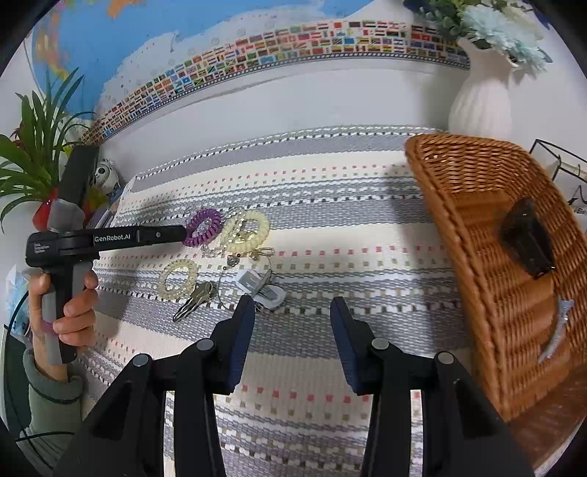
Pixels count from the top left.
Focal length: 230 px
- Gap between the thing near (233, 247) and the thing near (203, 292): 4 cm
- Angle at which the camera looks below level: 51 deg
